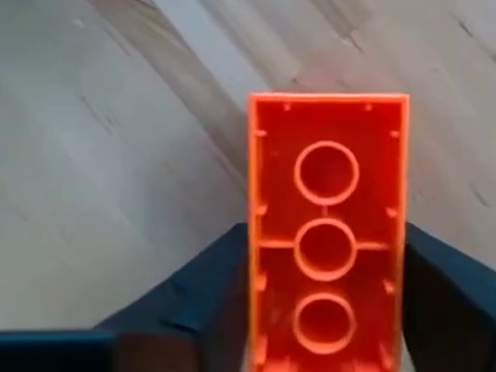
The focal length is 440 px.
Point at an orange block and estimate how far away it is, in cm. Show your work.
Pixel: (329, 138)
Edges: (252, 247), (402, 247)
Size in pixels = 402 - 252 = 150 px
True size: about 2.9 cm
Depth = focal length * true size / size in pixels = 440 * 2.9 / 150 = 8.5 cm
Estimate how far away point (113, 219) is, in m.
0.115
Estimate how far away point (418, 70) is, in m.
0.106
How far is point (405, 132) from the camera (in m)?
0.083
